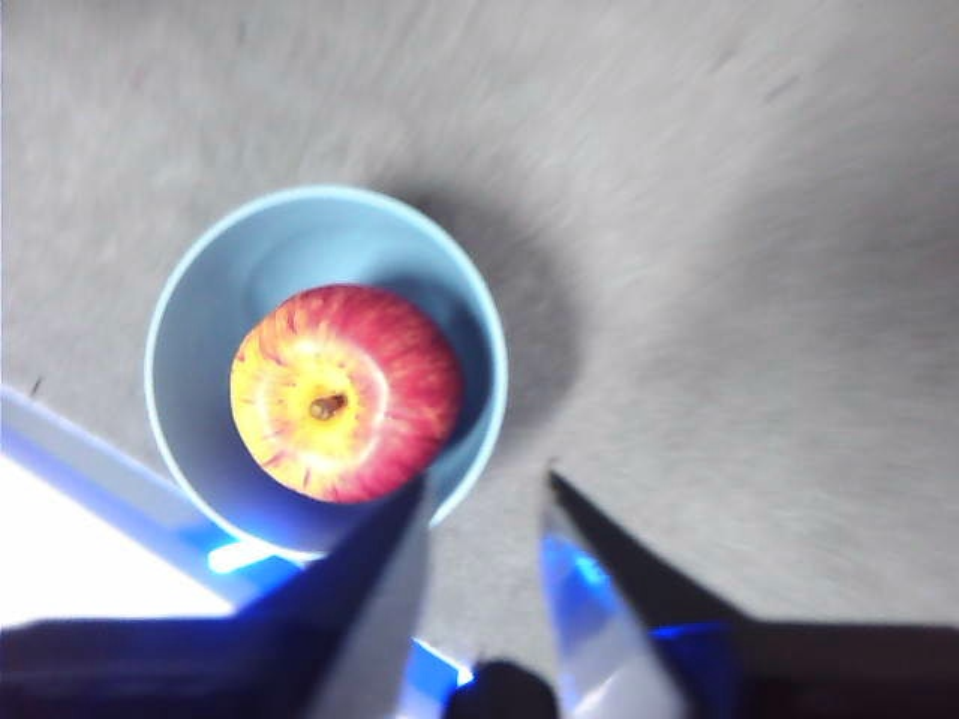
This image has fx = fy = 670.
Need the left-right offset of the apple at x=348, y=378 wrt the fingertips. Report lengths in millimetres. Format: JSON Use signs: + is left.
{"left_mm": 45}
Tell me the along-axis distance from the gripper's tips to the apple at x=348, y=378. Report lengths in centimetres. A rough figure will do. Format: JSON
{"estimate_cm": 8}
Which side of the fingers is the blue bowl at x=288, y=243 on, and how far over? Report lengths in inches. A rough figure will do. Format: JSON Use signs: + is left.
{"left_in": 3}
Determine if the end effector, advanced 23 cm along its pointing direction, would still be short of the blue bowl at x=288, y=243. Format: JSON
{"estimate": false}
